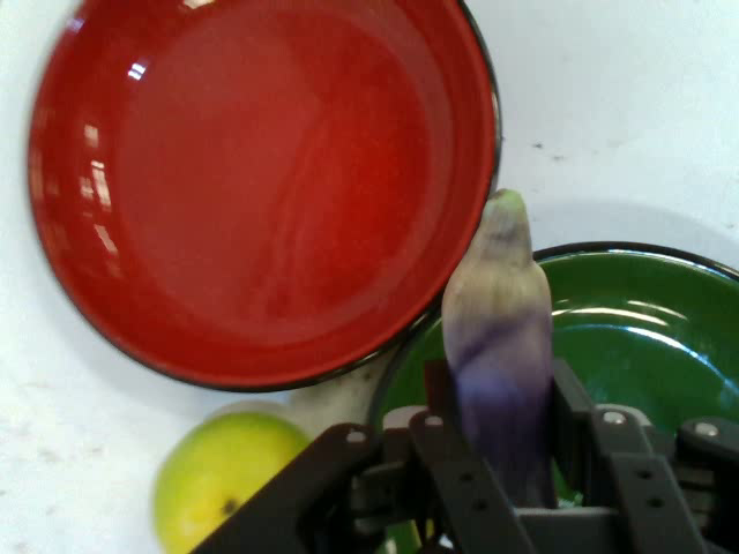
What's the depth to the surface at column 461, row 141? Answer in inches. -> Around 13.4 inches.
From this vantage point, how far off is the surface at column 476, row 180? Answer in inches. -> Around 12.8 inches.
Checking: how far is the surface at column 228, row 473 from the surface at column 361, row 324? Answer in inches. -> Around 3.7 inches.
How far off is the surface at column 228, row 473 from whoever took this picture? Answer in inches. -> Around 11.8 inches.
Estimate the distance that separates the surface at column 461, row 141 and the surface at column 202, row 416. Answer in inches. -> Around 7.8 inches.
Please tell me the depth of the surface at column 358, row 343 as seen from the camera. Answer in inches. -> Around 13.1 inches.
